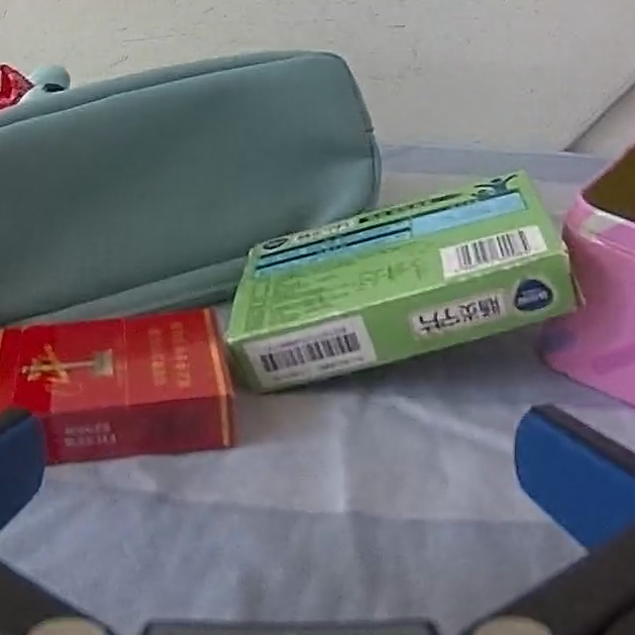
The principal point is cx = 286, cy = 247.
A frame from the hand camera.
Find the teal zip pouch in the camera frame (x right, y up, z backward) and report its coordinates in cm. -6.1, 2.3, -32.2
